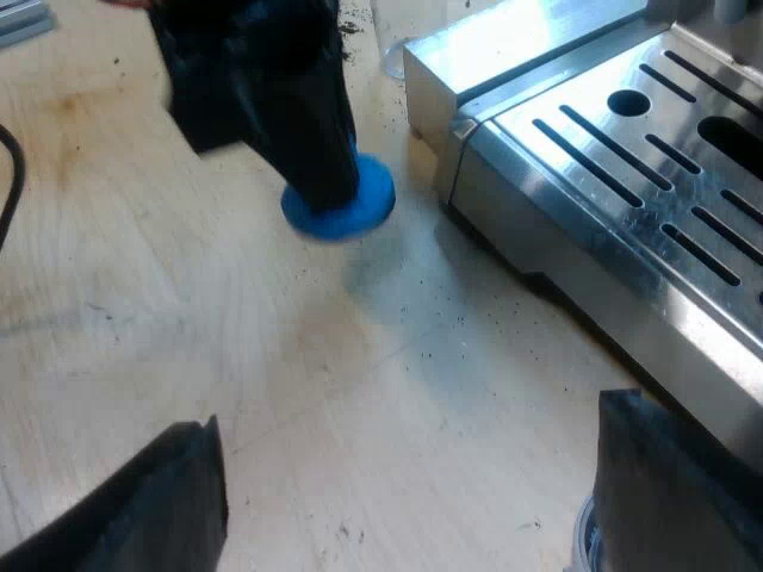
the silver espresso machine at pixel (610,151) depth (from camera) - 12.0in
